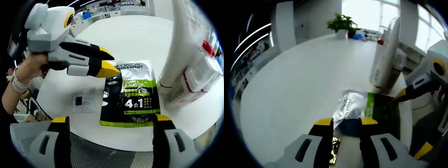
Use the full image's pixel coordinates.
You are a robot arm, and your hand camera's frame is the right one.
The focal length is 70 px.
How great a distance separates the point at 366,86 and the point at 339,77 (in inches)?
3.50

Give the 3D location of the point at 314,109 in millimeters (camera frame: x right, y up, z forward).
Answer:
(-67, -54, 158)

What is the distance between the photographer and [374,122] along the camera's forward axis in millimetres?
85

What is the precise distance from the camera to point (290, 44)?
1797mm

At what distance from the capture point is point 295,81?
0.228m

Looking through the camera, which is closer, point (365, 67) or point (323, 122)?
point (323, 122)

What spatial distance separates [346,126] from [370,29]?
2314 millimetres

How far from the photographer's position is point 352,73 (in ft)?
0.834

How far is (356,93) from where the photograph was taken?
0.191 metres

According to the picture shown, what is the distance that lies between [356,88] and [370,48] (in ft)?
1.494

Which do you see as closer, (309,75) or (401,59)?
(401,59)

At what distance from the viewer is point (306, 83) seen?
8.64 inches

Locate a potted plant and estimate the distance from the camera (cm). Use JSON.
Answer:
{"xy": [341, 23], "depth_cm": 64.6}

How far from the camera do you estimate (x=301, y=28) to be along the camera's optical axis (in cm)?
185.9

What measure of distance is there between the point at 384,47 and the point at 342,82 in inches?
5.92

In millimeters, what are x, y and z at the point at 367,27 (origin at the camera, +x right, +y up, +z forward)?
(692, 1651, 1518)

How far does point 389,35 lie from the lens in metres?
0.083

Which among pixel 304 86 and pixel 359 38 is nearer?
pixel 304 86

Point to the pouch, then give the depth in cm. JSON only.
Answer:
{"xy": [364, 107], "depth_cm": 16.1}
